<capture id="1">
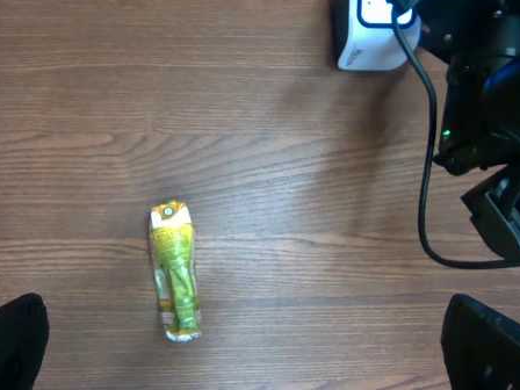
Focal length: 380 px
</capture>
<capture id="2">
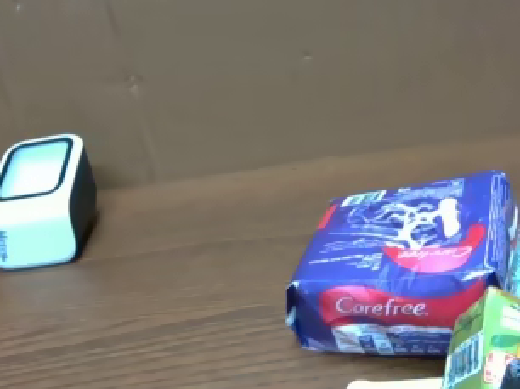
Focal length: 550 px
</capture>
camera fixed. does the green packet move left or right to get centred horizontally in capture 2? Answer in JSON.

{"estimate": "left"}

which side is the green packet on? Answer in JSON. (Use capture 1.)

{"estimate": "left"}

